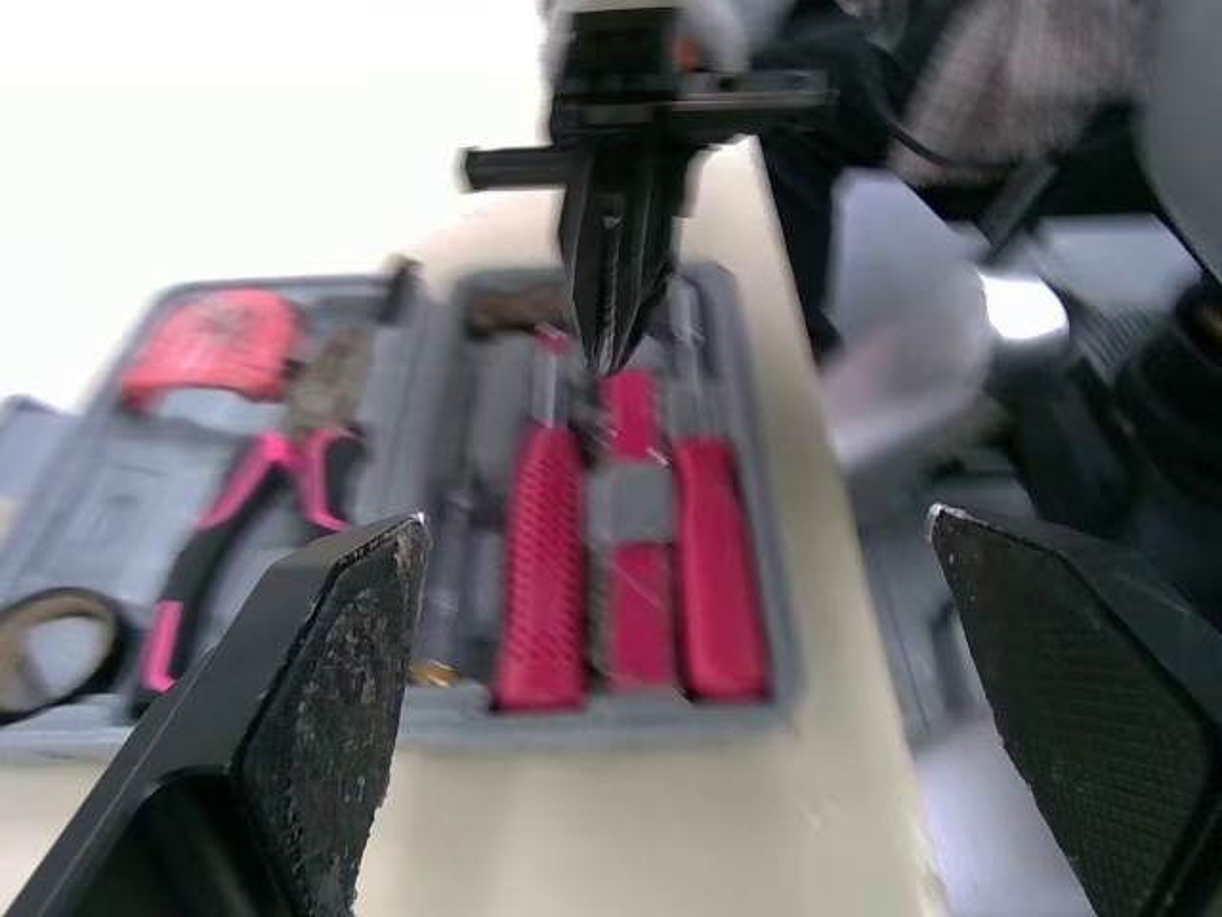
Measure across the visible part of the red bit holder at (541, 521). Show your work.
Physical span: about 2.3 cm
Edges: (508, 521), (581, 521)
Span in pixels = 581 - 508 = 73 px
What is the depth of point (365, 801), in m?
0.076
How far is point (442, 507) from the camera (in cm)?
24.1
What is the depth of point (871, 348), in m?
0.451
